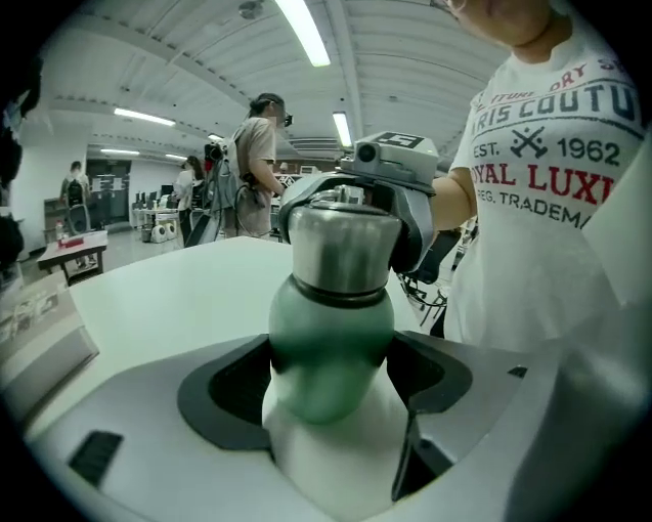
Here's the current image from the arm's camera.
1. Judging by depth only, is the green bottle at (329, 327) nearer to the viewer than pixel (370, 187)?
yes
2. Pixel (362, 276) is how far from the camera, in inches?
approximately 3in
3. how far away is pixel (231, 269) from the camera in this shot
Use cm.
approximately 31cm
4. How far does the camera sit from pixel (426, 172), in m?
approximately 0.12m
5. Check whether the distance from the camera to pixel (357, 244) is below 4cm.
no
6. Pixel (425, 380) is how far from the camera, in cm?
approximately 6cm
